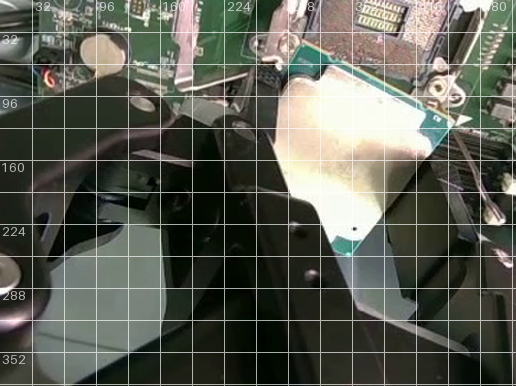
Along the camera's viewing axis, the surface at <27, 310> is 6.6 centimeters out.
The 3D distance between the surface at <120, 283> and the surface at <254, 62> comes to 11.1 centimeters.
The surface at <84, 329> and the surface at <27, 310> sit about 15.2 centimeters from each other.
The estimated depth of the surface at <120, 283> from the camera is 22.9 centimeters.
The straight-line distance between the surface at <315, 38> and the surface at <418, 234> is 13.0 centimeters.
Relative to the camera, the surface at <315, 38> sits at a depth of 24.4 centimeters.
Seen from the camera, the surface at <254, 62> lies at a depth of 25.8 centimeters.
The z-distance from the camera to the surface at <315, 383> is 6.7 centimeters.
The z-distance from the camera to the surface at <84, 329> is 20.9 centimeters.
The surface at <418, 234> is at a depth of 14.1 centimeters.
